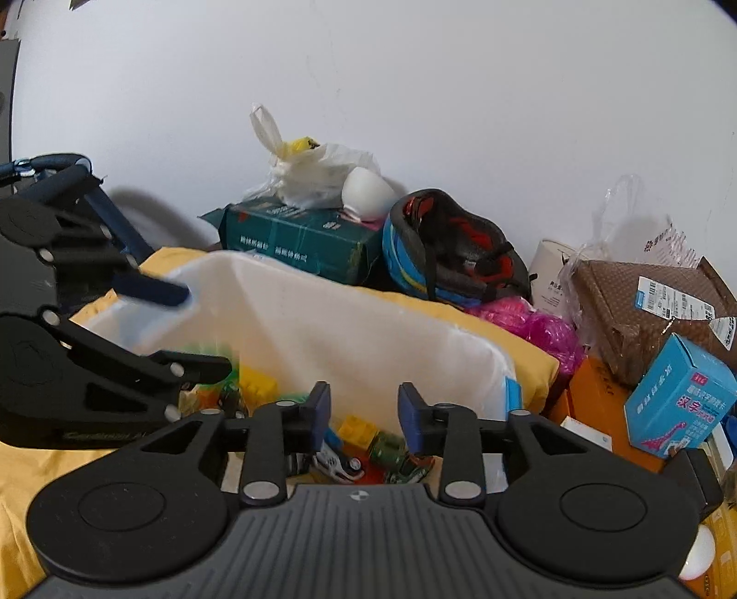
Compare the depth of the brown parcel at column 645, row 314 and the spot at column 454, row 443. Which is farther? The brown parcel at column 645, row 314 is further.
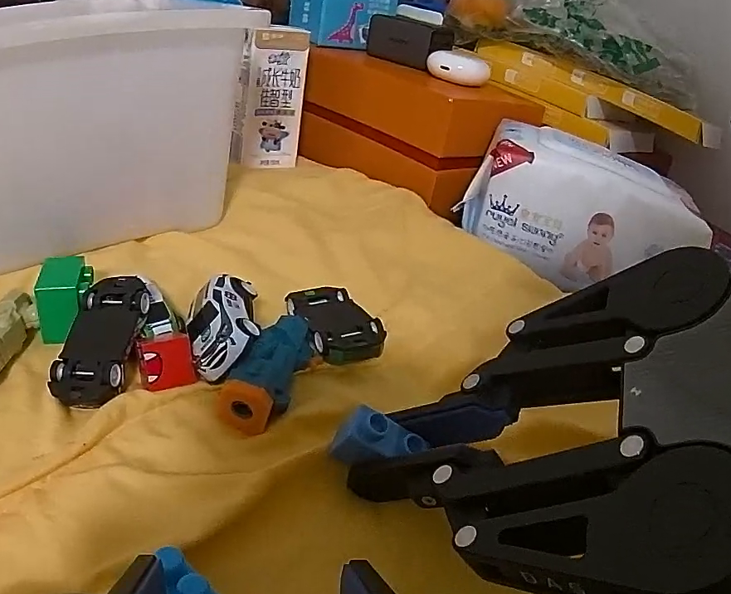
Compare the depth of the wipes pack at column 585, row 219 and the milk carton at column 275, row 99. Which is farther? The milk carton is further.
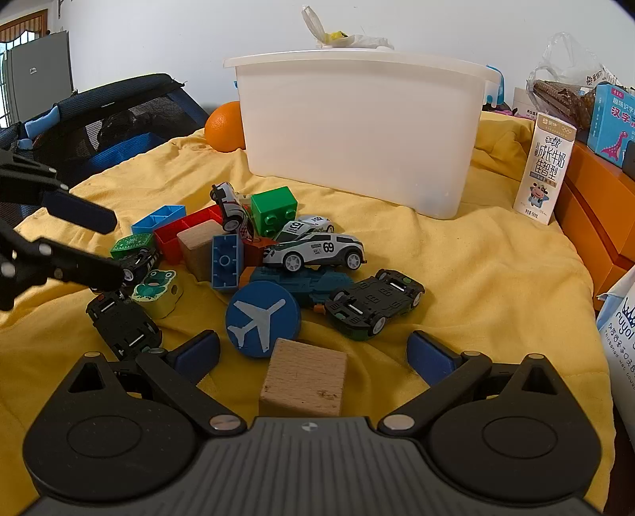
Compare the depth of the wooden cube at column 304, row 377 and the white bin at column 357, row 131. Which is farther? The white bin is further.
